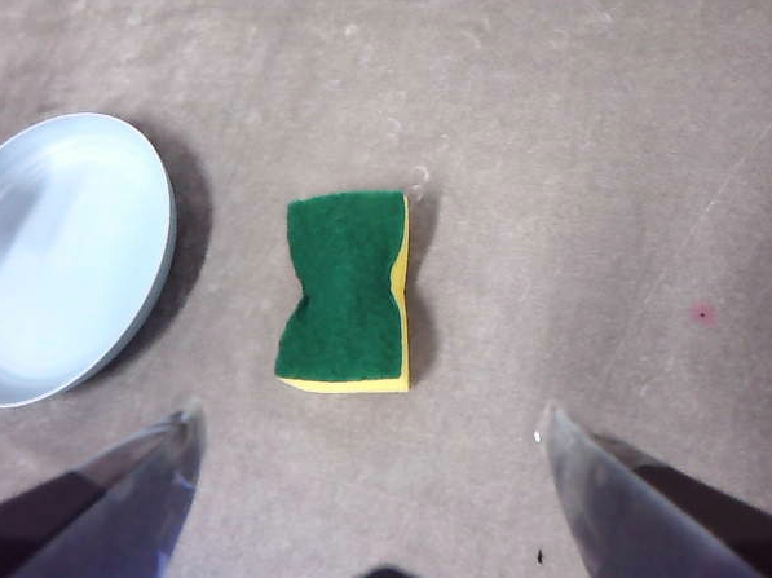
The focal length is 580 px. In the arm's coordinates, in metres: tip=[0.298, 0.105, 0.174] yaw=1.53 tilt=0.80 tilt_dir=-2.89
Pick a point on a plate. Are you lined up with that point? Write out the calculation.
Plate: pixel (64, 281)
Where the gripper would land if lowered vertically: (468, 485)
Gap right in the image: about -0.261 m
Gap up in the image: about 0.132 m
Image right, in the arm's axes = (cos(yaw), sin(yaw)) = (cos(1.53), sin(1.53)) = (0.041, 0.999)
Image up, in the arm's axes = (-sin(yaw), cos(yaw)) = (-0.999, 0.041)
Move = gap right * image right + gap up * image up = -0.261 * (0.041, 0.999) + 0.132 * (-0.999, 0.041) = (-0.143, -0.255) m
Goal = tip + move = (0.298, 0.105) + (-0.143, -0.255) = (0.155, -0.150) m
Distance to move = sqrt((-0.143)^2 + (-0.255)^2) = 0.292 m
Lined up (within 0.02 m)? 0.292 >= 0.02, so no
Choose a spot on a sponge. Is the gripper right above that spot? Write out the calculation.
Sponge: pixel (345, 332)
Where the gripper would land if lowered vertically: (468, 485)
Gap right in the image: about -0.052 m
Gap up in the image: about 0.069 m
Image right, in the arm's axes = (cos(yaw), sin(yaw)) = (cos(1.53), sin(1.53)) = (0.041, 0.999)
Image up, in the arm's axes = (-sin(yaw), cos(yaw)) = (-0.999, 0.041)
Move = gap right * image right + gap up * image up = -0.052 * (0.041, 0.999) + 0.069 * (-0.999, 0.041) = (-0.071, -0.049) m
Goal = tip + move = (0.298, 0.105) + (-0.071, -0.049) = (0.227, 0.056) m
Distance to move = sqrt((-0.071)^2 + (-0.049)^2) = 0.086 m
Lined up (within 0.02 m)? 0.086 >= 0.02, so no
